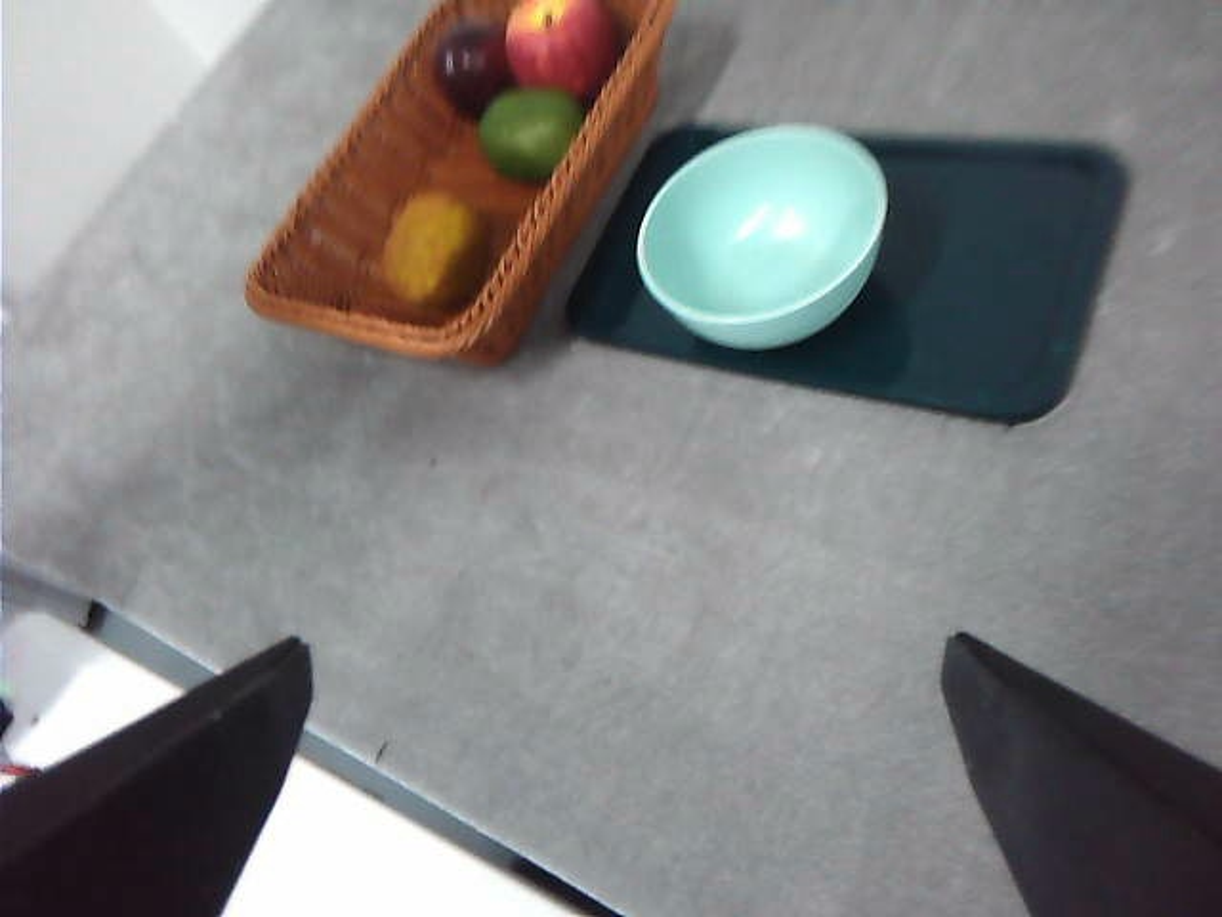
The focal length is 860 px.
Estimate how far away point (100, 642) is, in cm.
51.8
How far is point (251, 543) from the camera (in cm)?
50.8
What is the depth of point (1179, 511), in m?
0.344
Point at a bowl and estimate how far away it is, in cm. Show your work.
Pixel: (766, 234)
Endpoints: (679, 321), (857, 143)
Apparent size = √((857 - 679)² + (321 - 143)²) = 252 px
Real size ≈ 12.2 cm
Depth = focal length · real size / apparent size = 860 · 12.2 / 252 = 41.6 cm
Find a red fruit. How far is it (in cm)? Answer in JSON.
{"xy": [560, 42], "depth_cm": 51.2}
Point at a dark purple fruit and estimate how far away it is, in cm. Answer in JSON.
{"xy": [468, 65], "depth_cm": 55.0}
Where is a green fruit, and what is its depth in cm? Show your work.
Pixel: (529, 130)
Endpoints: (500, 173), (550, 90)
Apparent size = √((550 - 500)² + (173 - 90)²) = 97 px
Real size ≈ 5.7 cm
Depth = focal length · real size / apparent size = 860 · 5.7 / 97 = 50.5 cm
